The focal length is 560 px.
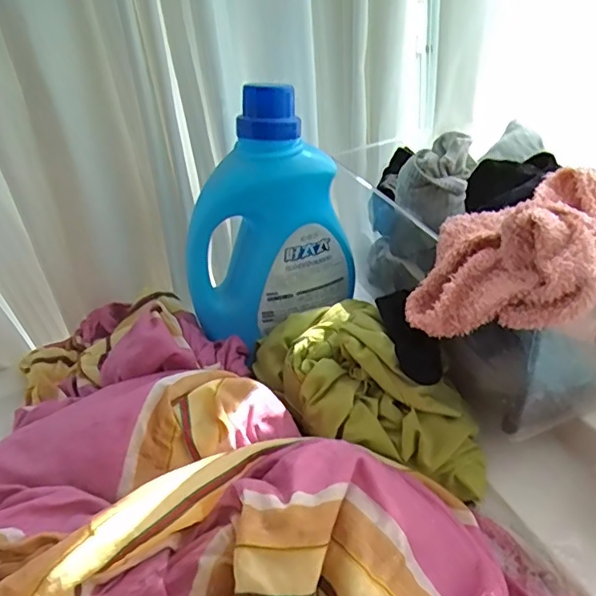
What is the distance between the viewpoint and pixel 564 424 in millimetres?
471

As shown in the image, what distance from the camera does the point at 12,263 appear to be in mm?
1028

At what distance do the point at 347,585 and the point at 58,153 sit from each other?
0.575 metres

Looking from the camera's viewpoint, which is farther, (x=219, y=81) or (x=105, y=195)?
(x=105, y=195)

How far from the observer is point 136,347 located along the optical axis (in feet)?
1.637

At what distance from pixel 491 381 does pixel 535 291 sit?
0.145 metres

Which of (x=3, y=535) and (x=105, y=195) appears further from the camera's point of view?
(x=105, y=195)

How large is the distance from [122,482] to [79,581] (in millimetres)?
99

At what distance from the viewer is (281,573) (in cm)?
31.0

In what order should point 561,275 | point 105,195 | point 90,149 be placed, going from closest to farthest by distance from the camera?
point 561,275 < point 90,149 < point 105,195

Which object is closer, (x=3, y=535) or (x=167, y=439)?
(x=3, y=535)

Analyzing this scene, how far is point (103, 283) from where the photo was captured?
111.4 centimetres

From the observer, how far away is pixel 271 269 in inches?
21.74

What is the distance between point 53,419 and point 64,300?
2.415 feet

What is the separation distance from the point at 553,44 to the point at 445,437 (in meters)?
0.458

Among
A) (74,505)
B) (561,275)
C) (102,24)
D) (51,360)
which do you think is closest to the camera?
(561,275)

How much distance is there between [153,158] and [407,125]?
0.316 metres

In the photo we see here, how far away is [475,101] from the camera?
2.141 ft

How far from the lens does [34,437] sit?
1.472 ft

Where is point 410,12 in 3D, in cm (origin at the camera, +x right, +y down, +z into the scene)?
(12.6, -31.9, 62.2)

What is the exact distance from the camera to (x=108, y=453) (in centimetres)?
42.0

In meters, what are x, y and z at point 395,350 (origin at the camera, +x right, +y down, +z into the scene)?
(0.079, 0.043, 0.451)

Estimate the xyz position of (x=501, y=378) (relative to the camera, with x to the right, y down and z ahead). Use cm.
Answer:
(16.8, 6.6, 45.8)
